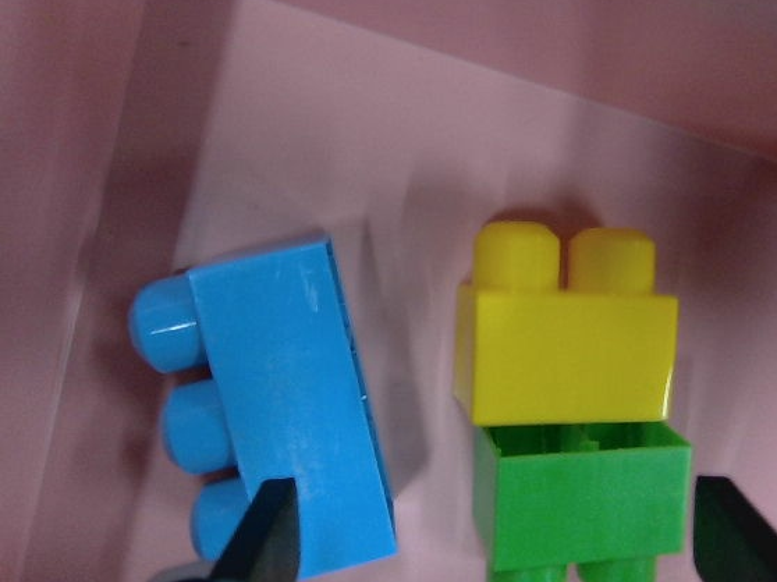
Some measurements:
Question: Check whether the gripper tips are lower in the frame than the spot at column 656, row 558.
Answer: No.

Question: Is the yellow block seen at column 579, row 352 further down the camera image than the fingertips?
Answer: No.

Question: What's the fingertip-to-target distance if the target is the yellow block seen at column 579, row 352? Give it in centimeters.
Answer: 5.4 centimeters, roughly.

